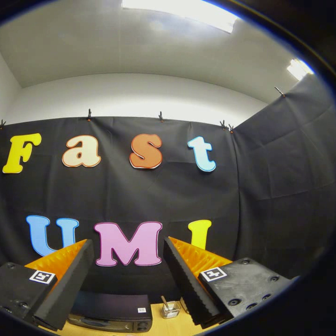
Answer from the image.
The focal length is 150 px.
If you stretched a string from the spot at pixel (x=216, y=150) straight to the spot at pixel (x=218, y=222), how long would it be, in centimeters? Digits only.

52.7

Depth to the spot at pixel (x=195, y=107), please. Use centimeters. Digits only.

151.7

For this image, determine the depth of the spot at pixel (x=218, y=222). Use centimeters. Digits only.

81.0

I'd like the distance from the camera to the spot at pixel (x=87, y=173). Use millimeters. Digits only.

680

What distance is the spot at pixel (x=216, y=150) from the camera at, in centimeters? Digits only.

98.5

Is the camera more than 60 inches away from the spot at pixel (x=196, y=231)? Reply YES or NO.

NO

